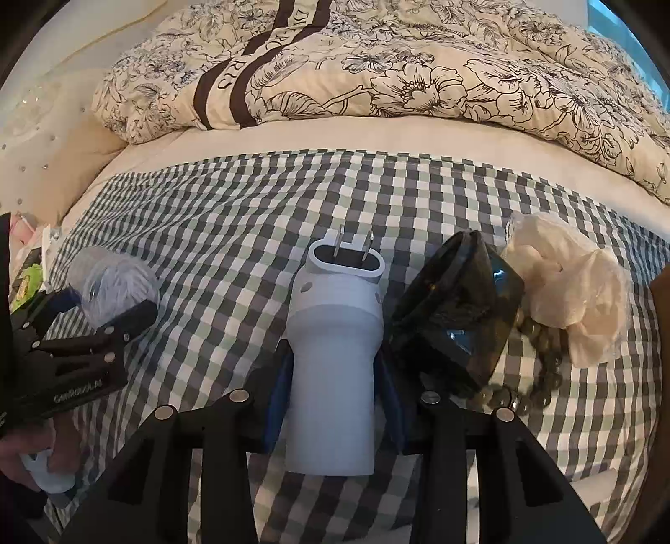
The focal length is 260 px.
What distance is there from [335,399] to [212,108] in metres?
0.438

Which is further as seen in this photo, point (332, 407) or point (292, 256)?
point (292, 256)

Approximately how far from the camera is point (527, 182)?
16.0cm

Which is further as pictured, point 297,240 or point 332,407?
point 297,240

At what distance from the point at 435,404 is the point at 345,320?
0.145ft

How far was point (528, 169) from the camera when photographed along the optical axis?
177mm

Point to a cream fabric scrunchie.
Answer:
[574,288]

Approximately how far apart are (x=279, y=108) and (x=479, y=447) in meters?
0.382

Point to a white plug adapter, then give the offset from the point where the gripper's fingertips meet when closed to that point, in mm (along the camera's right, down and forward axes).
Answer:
(335, 356), offset (-1, -10, -40)

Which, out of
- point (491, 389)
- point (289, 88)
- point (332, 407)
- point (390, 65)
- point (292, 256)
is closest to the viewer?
point (332, 407)

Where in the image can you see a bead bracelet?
(532,376)

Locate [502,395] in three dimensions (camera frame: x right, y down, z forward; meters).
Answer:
(0.082, 0.056, 0.097)

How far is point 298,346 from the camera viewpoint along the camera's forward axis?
3.81 inches

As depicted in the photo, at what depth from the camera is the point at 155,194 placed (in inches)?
9.88

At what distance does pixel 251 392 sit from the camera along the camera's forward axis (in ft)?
0.245

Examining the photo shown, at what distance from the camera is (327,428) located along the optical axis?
0.249 ft

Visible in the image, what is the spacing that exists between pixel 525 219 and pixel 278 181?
0.188m

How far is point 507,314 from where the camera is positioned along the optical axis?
9.6cm

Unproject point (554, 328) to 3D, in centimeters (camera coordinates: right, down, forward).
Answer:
(11.6, 2.5, 9.8)

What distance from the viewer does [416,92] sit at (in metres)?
0.221
